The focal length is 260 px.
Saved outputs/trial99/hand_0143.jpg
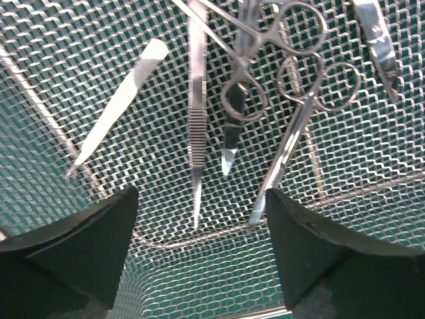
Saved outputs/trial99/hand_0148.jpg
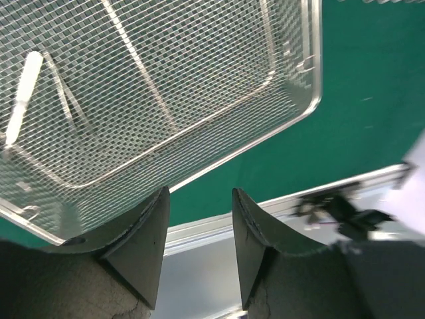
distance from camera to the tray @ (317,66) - 28.3 cm
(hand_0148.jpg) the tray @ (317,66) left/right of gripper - Right
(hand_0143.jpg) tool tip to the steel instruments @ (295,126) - 7.6 cm
